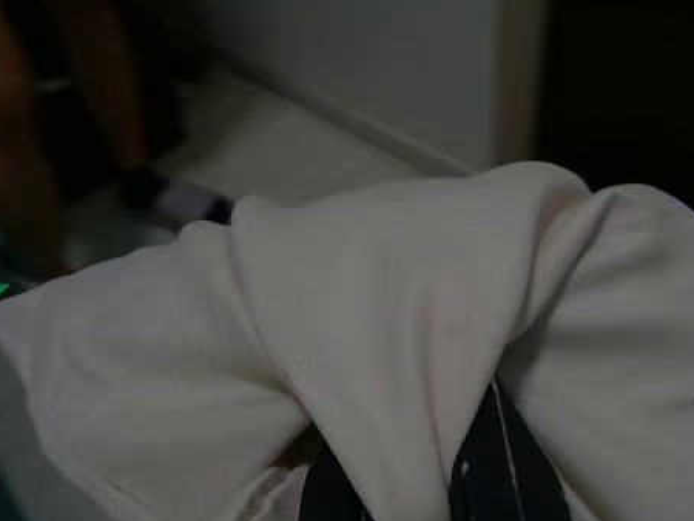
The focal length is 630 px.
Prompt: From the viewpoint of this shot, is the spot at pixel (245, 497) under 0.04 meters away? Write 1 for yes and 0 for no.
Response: 0

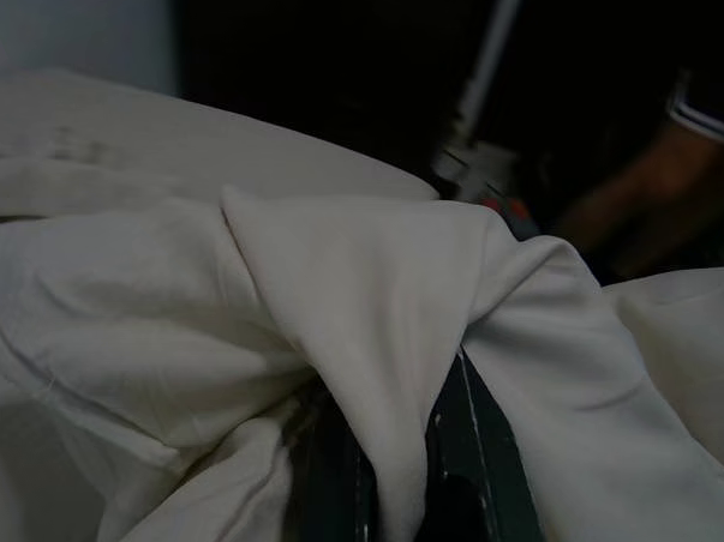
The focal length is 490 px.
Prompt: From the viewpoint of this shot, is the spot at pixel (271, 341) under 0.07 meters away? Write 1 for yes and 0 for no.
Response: 0

